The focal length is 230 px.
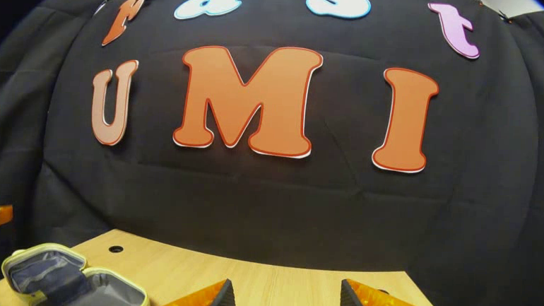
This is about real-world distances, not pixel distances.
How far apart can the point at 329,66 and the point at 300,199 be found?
0.381m

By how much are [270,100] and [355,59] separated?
0.799 ft

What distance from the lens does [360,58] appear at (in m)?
0.489

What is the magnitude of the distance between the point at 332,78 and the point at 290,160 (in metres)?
0.247

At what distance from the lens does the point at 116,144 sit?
23.98 inches

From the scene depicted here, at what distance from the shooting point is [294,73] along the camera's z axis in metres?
0.506

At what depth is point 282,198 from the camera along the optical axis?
0.551 metres

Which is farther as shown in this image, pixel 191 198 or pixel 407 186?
pixel 191 198

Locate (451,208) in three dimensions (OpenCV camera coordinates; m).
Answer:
(0.513, 0.157, 0.480)

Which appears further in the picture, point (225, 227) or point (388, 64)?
point (225, 227)

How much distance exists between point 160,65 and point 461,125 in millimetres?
869

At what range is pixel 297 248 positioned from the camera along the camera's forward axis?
56.8 centimetres

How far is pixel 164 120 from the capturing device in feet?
1.866

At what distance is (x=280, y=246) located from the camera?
575 millimetres

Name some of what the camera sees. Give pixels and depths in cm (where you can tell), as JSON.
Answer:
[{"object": "suitcase", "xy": [72, 280]}, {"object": "table", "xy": [270, 291], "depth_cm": 46.2}]

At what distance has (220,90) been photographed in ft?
1.747

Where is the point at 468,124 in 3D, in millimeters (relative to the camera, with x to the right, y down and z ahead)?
(544, -121, 455)
